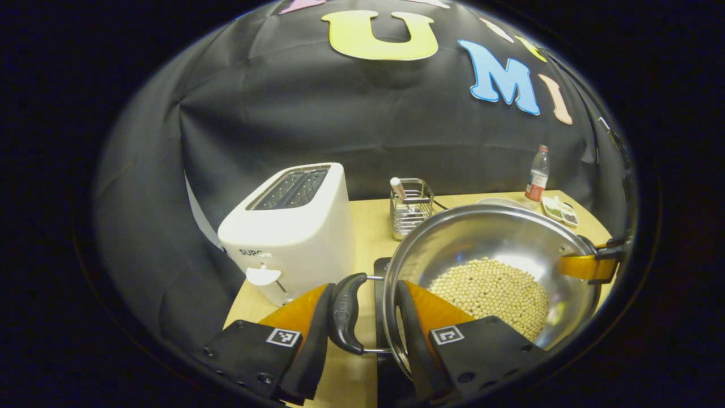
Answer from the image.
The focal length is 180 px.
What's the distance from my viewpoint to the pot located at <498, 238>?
Somewhere near 8.1 inches.

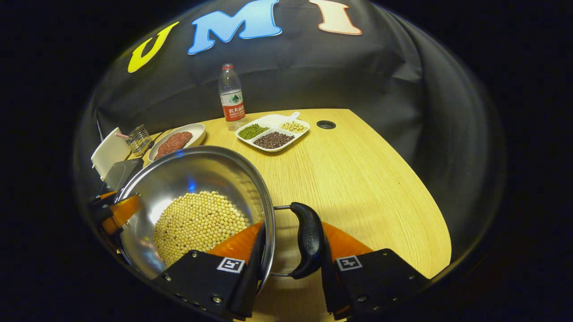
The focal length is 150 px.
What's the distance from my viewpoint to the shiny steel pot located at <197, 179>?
Somewhere near 8.2 inches.

